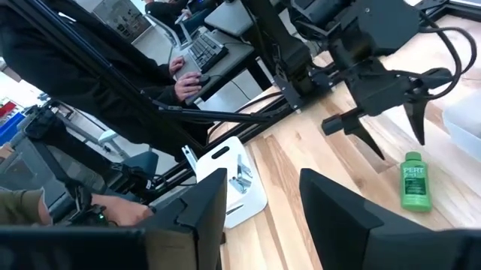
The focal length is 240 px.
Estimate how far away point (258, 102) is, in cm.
81.5
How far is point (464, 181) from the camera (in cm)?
36.4
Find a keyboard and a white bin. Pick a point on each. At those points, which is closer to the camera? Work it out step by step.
Keyboard: at (207, 52), depth: about 115.2 cm
White bin: at (461, 115), depth: about 40.3 cm
Depths: 40.3 < 115.2
Answer: white bin
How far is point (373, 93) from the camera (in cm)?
33.2
